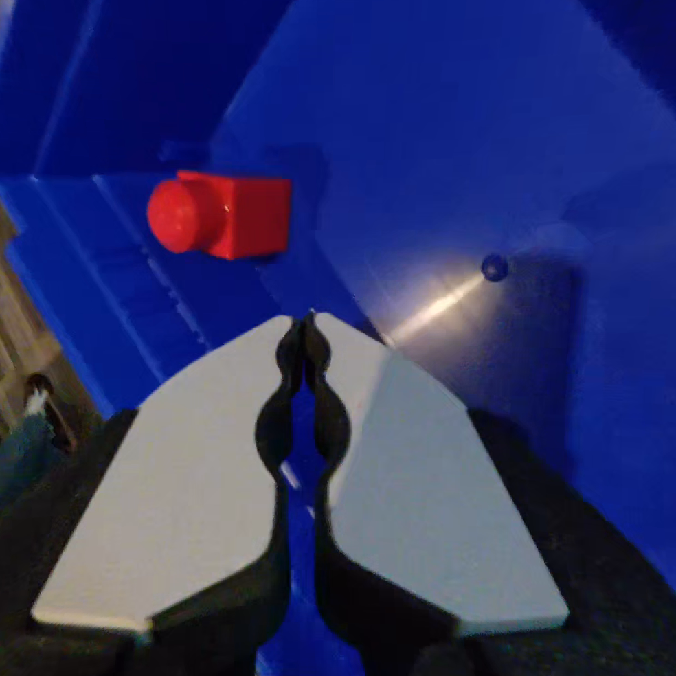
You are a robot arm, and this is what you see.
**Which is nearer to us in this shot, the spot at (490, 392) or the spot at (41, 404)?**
The spot at (490, 392) is nearer.

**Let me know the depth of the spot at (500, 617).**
Depth: 6.5 cm.

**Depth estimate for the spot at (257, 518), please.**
It's 7.5 cm away.

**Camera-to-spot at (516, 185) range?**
I'd estimate 19.8 cm.

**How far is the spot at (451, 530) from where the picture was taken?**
Depth: 7.5 cm.

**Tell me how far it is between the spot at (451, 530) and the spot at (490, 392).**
Approximately 15.0 cm.

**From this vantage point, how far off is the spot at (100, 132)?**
The depth is 22.1 cm.

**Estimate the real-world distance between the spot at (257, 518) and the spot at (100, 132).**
About 19.9 cm apart.

